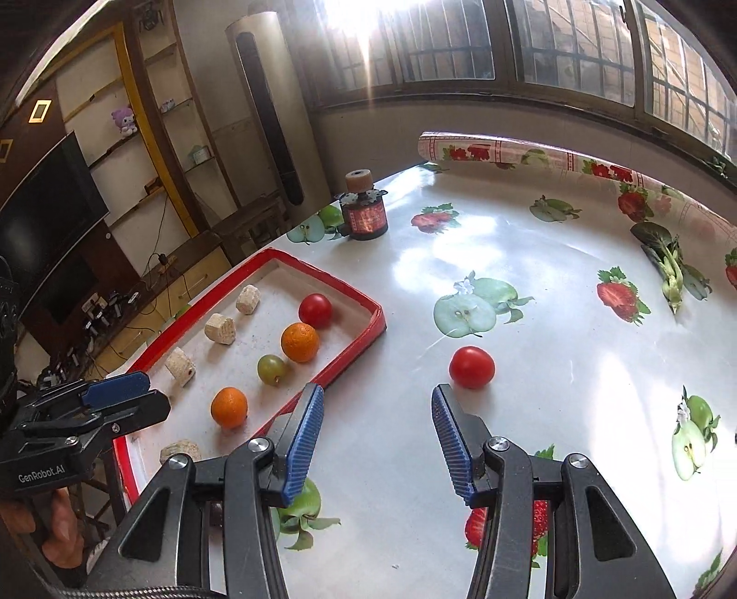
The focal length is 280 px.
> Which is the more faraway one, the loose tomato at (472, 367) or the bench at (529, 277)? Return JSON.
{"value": "bench"}
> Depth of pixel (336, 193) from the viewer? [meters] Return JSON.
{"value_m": 2.146}
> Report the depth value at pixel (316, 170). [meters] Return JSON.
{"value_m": 1.779}
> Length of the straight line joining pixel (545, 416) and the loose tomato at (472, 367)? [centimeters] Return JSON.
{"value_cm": 7.1}
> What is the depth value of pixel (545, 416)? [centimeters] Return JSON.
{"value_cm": 17.5}
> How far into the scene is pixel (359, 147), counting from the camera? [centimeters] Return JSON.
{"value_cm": 165.7}
